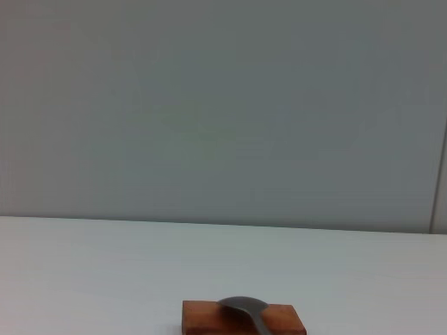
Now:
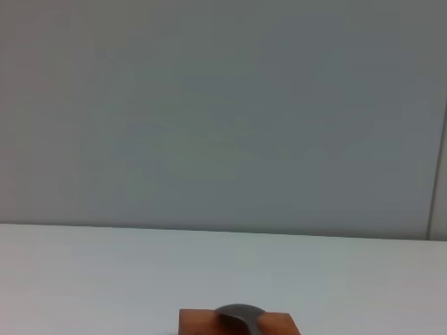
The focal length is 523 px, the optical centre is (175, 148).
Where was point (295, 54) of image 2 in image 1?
[299, 47]
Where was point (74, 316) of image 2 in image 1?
[77, 307]
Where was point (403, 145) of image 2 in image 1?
[406, 139]
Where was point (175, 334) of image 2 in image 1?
[177, 326]
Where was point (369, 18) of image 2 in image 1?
[373, 11]
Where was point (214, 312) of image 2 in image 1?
[217, 303]
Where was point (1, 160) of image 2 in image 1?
[3, 153]
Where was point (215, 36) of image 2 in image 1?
[219, 29]
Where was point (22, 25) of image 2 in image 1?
[25, 17]
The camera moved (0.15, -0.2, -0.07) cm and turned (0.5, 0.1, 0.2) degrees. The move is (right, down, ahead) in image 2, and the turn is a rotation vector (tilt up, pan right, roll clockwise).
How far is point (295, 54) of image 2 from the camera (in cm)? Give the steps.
In image 1: (299, 47)
Lens distortion: small
With the camera's turn undone = (299, 47) rotated by (-0.5, -0.1, -0.2) degrees = (297, 51)
Shift in y = 51 - 54 = -3 px, too small to triangulate
Depth by eye ≈ 44.3 cm
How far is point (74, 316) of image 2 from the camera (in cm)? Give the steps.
In image 1: (77, 307)
Lens distortion: small
With the camera's turn undone = (77, 307) rotated by (-0.5, -0.1, -0.2) degrees = (76, 312)
Shift in y = 312 - 316 = -4 px, too small to triangulate
Depth by eye ≈ 30.4 cm
